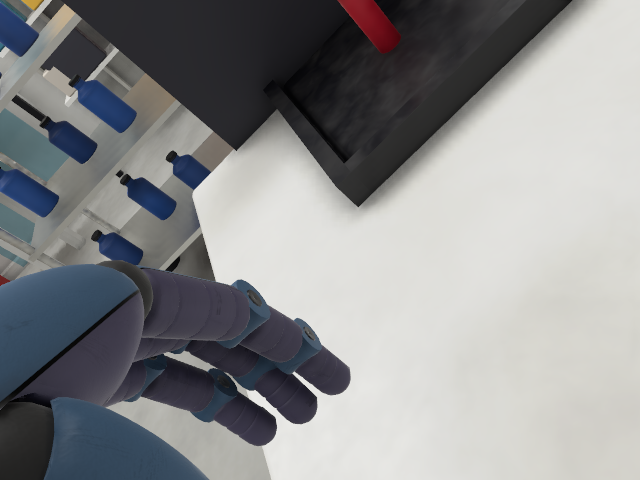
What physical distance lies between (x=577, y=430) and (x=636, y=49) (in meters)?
0.302

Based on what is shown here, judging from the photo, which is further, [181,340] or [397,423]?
[397,423]

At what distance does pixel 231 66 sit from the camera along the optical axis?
2.621 feet

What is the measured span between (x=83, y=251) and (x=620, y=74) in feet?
11.572

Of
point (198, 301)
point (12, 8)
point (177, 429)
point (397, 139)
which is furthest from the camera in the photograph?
point (12, 8)

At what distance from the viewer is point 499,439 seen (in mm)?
359

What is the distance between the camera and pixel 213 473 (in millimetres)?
1709

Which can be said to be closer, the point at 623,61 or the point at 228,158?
the point at 623,61

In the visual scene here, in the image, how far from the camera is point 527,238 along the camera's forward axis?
428mm

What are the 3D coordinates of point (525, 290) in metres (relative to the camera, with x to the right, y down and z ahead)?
(0.141, 0.035, 0.405)

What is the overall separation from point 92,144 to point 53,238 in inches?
13.66

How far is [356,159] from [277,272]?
0.145 meters

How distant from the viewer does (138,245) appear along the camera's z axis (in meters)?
2.303

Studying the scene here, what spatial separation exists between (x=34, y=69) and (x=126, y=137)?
359 mm

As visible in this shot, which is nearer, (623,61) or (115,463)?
(115,463)

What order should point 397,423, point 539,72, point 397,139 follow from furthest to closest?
point 397,139 > point 539,72 > point 397,423

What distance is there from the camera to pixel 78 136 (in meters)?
1.970

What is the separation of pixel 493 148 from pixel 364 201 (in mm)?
137

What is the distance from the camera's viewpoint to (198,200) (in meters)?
0.854

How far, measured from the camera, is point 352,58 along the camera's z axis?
0.735 meters

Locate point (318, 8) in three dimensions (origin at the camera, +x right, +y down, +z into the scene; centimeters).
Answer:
(-0.2, -31.1, 79.5)

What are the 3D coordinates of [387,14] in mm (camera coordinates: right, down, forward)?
(84, -281, 738)

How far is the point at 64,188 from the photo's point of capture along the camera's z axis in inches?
82.54
